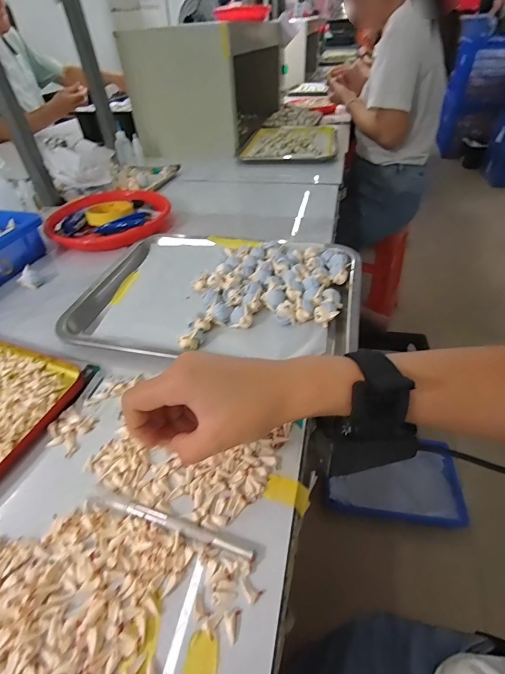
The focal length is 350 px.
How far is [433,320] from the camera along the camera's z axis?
5.064 ft

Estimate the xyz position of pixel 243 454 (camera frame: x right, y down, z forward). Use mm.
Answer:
(-8, 101, 299)

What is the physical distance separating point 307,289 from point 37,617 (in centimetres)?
38.4

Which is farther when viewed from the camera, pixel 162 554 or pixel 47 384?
pixel 47 384

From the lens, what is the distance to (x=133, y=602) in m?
0.227

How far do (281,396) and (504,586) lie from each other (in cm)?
100.5

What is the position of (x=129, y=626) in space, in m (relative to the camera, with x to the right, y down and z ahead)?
(-0.078, 0.184, 0.219)

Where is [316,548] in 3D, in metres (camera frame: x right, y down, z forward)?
(0.164, 0.548, 0.896)

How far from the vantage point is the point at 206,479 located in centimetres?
28.4

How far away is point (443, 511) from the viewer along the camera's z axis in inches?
36.28

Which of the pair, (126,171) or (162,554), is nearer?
(162,554)

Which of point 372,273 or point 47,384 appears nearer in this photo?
point 47,384

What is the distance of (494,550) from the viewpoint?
0.861 meters

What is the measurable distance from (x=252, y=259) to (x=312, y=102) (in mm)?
1233

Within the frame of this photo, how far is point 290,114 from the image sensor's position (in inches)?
44.89

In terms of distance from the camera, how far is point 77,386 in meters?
0.370

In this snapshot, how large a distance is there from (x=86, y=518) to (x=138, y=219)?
51.3 centimetres

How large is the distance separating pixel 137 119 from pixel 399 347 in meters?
1.089

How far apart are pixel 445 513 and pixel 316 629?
436mm

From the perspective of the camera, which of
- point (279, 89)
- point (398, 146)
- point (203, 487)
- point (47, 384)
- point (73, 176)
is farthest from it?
point (279, 89)

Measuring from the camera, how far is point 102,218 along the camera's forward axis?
639 mm

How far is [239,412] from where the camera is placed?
22.1 centimetres

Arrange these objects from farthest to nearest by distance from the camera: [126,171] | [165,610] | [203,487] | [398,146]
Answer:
1. [398,146]
2. [126,171]
3. [203,487]
4. [165,610]
